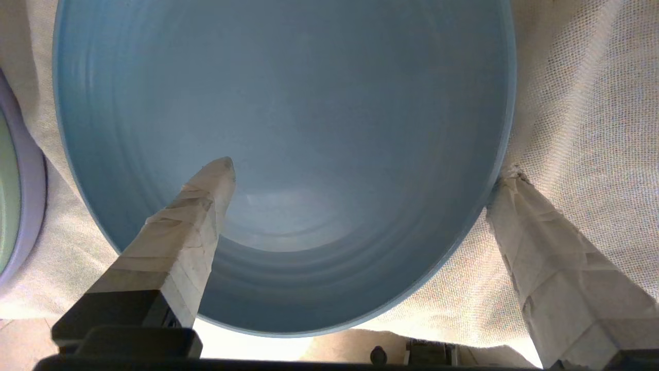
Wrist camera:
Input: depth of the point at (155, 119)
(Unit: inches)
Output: 6.6 in.
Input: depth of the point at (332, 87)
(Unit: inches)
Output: 5.6 in.
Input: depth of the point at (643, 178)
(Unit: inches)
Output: 4.5 in.
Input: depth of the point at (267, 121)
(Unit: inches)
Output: 6.0 in.
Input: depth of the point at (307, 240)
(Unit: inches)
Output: 6.1 in.
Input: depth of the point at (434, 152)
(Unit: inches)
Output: 5.0 in.
